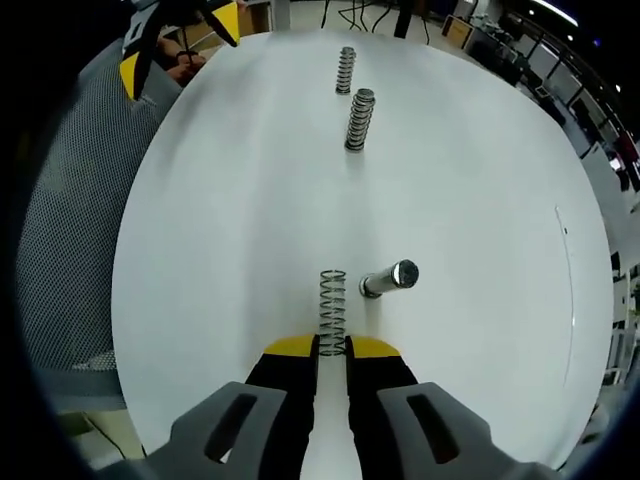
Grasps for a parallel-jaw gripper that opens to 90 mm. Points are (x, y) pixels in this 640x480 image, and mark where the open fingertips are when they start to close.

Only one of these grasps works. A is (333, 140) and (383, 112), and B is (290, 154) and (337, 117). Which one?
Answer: A

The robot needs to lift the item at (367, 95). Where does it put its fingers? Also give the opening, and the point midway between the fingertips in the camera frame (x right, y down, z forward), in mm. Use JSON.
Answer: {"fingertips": [[342, 132], [374, 115]], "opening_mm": 37, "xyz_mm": [24, -91, 140]}

